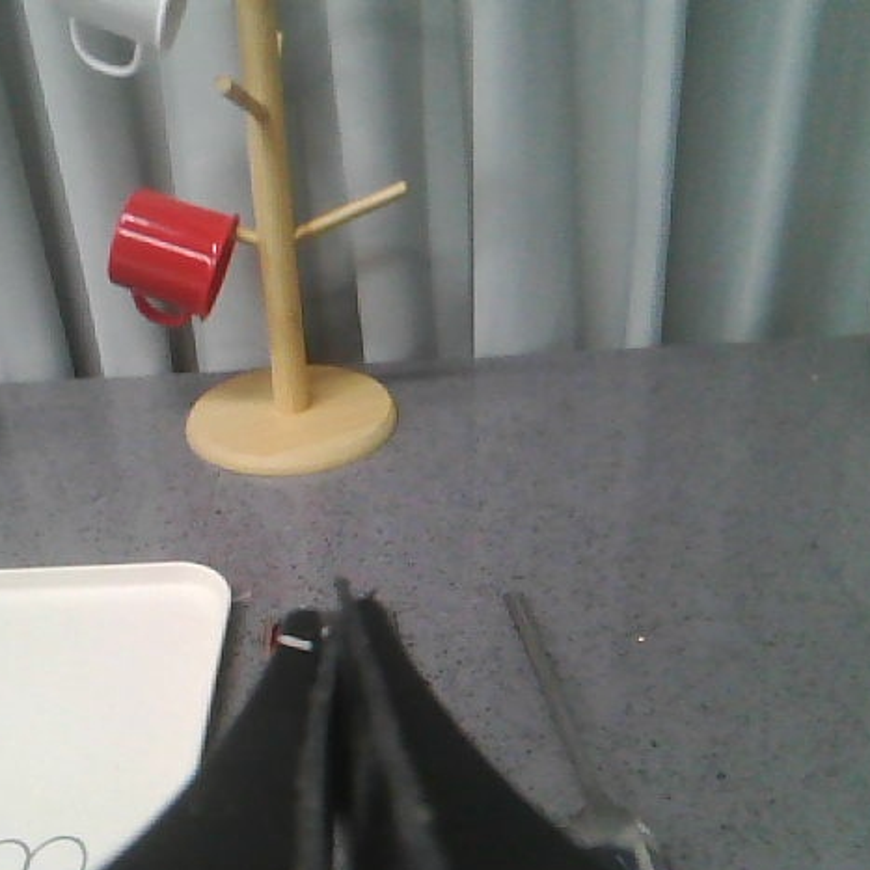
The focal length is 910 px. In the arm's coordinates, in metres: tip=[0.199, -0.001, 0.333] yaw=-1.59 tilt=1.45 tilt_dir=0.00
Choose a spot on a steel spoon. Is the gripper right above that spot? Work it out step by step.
Steel spoon: at (569, 738)
Where the gripper would land: below the picture
Gap right in the picture ≈ 0.072 m
Gap up in the picture ≈ 0.195 m
Picture right, in the arm's axes = (cos(yaw), sin(yaw)) = (cos(-1.59), sin(-1.59)) = (-0.019, -1.000)
Picture up, in the arm's axes = (-sin(yaw), cos(yaw)) = (1.000, -0.019)
Move = gap right · picture right + gap up · picture up = 0.072 · (-0.019, -1.000) + 0.195 · (1.000, -0.019) = (0.194, -0.076) m
Target = tip + move = (0.199, -0.001) + (0.194, -0.076) = (0.393, -0.077) m
Length of the move = √(0.194² + (-0.076)²) = 0.208 m
Lined up (within 0.02 m)? 0.208 ≥ 0.02, so no
